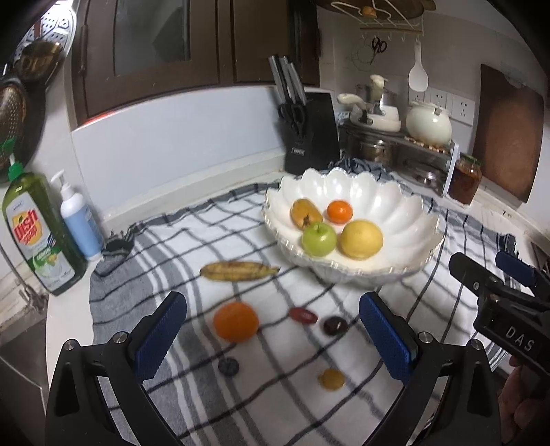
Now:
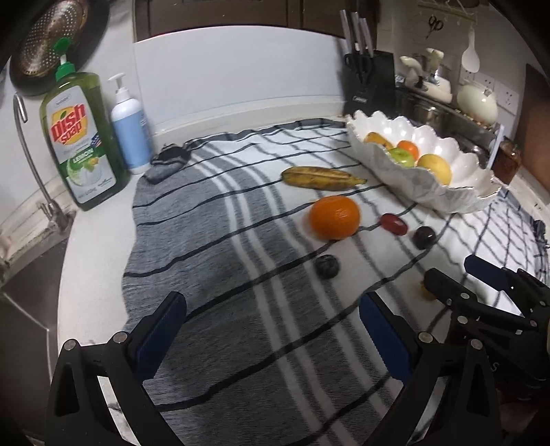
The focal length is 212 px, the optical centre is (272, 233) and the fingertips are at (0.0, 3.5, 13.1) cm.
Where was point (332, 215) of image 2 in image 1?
[229, 323]
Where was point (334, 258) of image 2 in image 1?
[234, 360]
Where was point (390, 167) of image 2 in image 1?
[297, 259]
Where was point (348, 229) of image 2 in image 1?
[247, 333]
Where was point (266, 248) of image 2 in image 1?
[184, 348]
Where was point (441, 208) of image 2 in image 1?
[364, 284]
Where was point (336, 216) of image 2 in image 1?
[233, 324]
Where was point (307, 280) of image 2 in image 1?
[214, 377]
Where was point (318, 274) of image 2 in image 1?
[221, 373]
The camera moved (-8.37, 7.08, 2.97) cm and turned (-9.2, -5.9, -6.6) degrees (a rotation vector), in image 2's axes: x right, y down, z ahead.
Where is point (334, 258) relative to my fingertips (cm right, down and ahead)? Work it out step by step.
In image 1: (234, 360)
Lens distortion: too large to triangulate
Depth: about 16.9 cm
Right of the camera: about 5.1 cm
Down from the camera: about 2.1 cm
Offset = (right, down, depth) - fingertips = (5.1, 2.1, 16.9) - (0.0, 3.5, 13.1) = (5.1, -1.4, 3.8) cm
Between the fingers? no
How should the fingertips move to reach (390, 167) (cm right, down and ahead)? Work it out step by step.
In image 1: (297, 259)
Lens distortion: too large to triangulate
Depth: about 20.8 cm
Right of the camera: about 13.6 cm
Down from the camera: about -7.6 cm
Offset = (right, down, depth) - fingertips = (13.6, -7.6, 20.8) - (0.0, 3.5, 13.1) = (13.6, -11.1, 7.7) cm
Between the fingers? no
